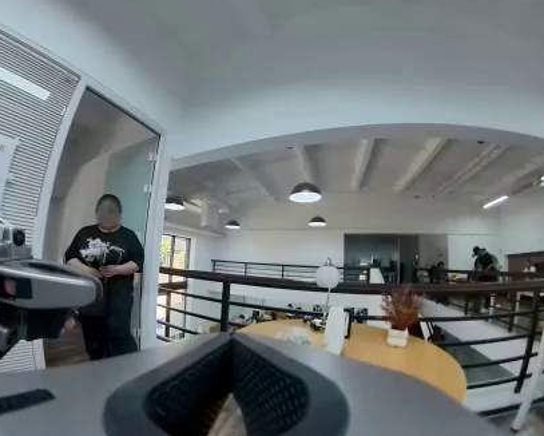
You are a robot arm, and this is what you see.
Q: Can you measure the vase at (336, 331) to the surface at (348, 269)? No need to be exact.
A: They're about 5.9m apart.
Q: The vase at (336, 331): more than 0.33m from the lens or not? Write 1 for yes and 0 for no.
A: 1
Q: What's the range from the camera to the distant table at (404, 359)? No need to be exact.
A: Approximately 0.6m.
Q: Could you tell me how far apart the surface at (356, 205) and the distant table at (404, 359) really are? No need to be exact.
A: They're about 6.1m apart.
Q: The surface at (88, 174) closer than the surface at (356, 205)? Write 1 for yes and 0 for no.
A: 1
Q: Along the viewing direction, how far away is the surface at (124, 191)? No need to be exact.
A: The camera is 1.4m from the surface at (124, 191).
